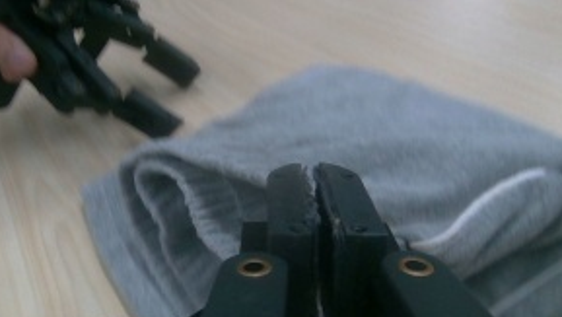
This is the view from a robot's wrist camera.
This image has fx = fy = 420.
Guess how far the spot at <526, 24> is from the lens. Close to 33.0 centimeters.
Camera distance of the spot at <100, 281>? The camera is 21.4 centimeters from the spot at <100, 281>.
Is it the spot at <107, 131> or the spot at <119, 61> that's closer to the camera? It's the spot at <107, 131>.
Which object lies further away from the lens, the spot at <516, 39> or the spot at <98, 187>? The spot at <516, 39> is deeper.
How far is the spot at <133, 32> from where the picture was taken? Somewhere near 29.3 centimeters.
